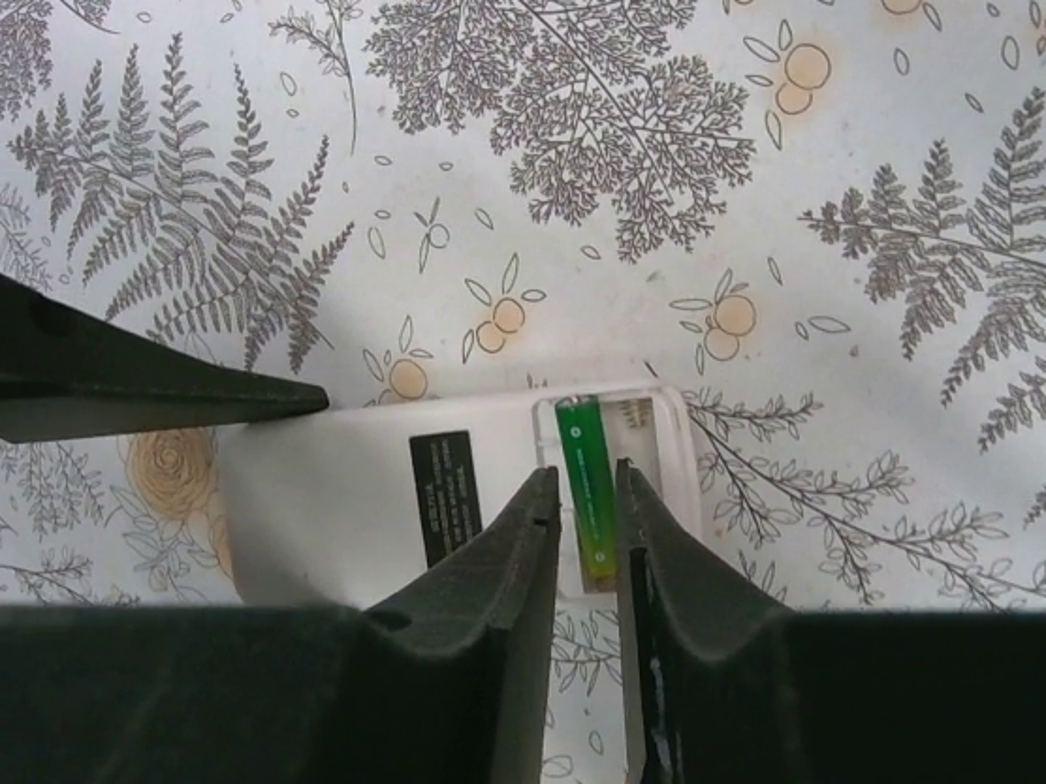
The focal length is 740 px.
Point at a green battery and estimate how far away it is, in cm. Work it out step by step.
Pixel: (578, 414)
Endpoints: (575, 397), (609, 582)
Size in the image = √((609 - 575)² + (582 - 397)²) = 188 px
Physical size ≈ 4.6 cm
Depth = focal length · physical size / size in the image = 740 · 4.6 / 188 = 18.1 cm
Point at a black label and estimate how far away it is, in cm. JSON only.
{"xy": [444, 467], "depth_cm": 18.8}
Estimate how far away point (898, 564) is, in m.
0.168
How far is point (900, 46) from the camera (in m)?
0.164
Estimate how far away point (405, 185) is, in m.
0.210
